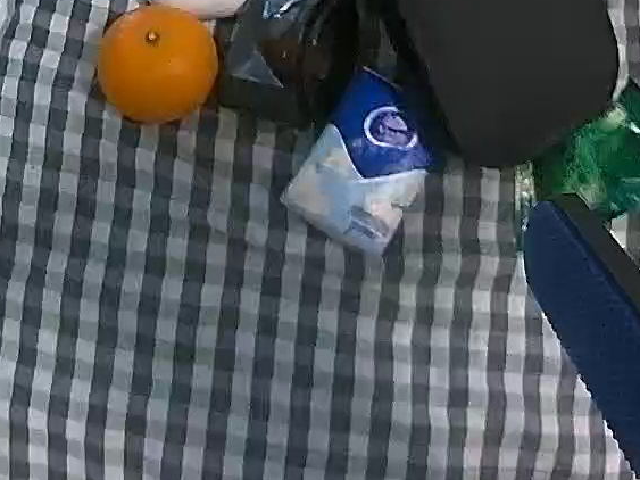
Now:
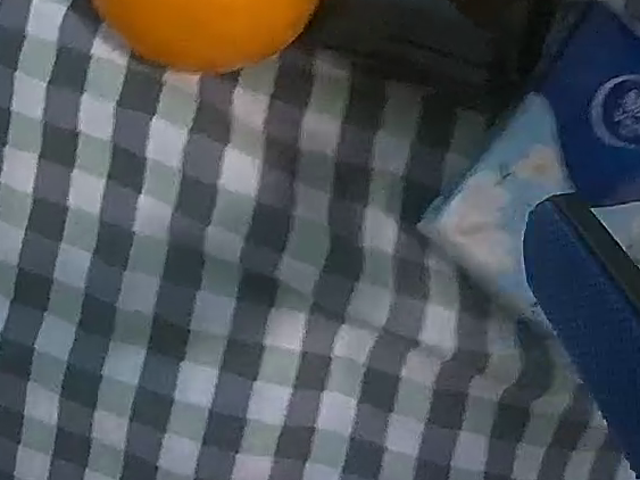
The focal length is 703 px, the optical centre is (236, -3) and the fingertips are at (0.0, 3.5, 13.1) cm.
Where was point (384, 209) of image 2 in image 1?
[261, 186]
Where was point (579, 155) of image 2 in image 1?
[358, 153]
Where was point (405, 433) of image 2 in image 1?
[288, 310]
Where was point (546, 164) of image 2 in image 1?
[340, 159]
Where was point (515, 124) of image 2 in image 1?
[322, 139]
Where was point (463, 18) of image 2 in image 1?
[284, 87]
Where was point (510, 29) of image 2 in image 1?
[306, 91]
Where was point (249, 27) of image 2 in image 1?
[180, 99]
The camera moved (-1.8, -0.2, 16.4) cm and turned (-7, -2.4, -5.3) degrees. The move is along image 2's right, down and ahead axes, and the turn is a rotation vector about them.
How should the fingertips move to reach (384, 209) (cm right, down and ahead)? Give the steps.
Same point in image 1: (261, 186)
Lens distortion: small
With the camera's turn undone = (261, 186) rotated by (7, 2.4, 5.3) degrees = (276, 100)
Shift in y = 100 - 209 = -109 px
Pixels from centre = 100 - (-3) = 103 px
Depth = (focal length * move down - pixels from centre * move ahead) / shift = (703 * (-0.2) - 103 * 16.4) / (-109) = (-140.6 - 1689.2) / (-109) = -1829.8 / (-109) = 16.8 cm
Right of the camera ≈ 3.7 cm
Down from the camera ≈ 5.3 cm
Offset = (right, down, depth) - fingertips = (3.7, 5.3, 16.8) - (0.0, 3.5, 13.1) = (3.7, 1.8, 3.7) cm
Would the fingertips close on that exact spot? no
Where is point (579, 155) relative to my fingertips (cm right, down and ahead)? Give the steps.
Same point in image 1: (358, 153)
Lens distortion: too large to triangulate
Depth ≈ 14.8 cm
Right of the camera ≈ 8.0 cm
Down from the camera ≈ 3.7 cm
Offset = (right, down, depth) - fingertips = (8.0, 3.7, 14.8) - (0.0, 3.5, 13.1) = (8.0, 0.2, 1.7) cm
Would the fingertips close on that exact spot? no
